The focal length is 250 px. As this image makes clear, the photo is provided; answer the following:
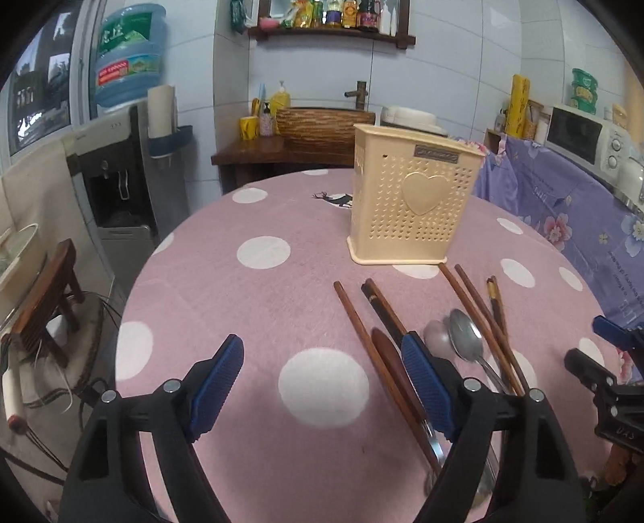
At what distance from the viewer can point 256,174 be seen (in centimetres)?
83.5

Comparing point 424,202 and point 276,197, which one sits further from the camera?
point 276,197

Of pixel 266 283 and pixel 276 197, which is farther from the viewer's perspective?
pixel 276 197

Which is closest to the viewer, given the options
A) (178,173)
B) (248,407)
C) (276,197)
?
(248,407)

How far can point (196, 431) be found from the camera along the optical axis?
0.177ft

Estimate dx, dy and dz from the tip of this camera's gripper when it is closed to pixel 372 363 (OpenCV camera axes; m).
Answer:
(0.041, 0.043, 0.060)

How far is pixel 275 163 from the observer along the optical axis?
0.85m

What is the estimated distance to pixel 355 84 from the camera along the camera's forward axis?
0.93m

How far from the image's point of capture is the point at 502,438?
4.87 inches

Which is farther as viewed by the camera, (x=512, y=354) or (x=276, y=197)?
(x=276, y=197)

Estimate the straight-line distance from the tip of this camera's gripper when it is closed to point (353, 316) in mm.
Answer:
100

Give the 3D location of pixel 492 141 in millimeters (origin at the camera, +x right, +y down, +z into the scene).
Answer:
(928, -704, 971)

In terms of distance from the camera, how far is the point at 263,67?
34.05 inches

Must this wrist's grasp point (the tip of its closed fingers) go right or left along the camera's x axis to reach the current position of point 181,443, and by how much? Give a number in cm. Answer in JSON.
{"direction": "left", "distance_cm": 3.6}

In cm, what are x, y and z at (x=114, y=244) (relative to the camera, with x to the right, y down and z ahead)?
(-80.2, -9.7, 69.5)

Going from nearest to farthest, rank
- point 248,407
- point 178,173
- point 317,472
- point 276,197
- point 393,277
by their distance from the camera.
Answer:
point 317,472 < point 248,407 < point 393,277 < point 276,197 < point 178,173

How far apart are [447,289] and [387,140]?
179 mm

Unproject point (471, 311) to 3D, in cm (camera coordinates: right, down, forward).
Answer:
(16.4, 4.6, 23.3)

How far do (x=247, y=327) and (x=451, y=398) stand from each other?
18.7cm

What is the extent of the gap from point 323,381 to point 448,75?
1.41 metres

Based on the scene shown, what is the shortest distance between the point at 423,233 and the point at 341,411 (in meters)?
0.21

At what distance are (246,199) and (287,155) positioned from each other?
39.4 centimetres

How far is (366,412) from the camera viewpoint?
0.514ft

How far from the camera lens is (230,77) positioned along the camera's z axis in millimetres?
722

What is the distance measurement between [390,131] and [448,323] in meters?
0.22

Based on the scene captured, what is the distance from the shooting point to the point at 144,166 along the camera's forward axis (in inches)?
22.54

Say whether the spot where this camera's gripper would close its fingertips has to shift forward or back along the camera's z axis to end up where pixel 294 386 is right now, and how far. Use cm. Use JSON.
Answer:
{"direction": "forward", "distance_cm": 4.2}
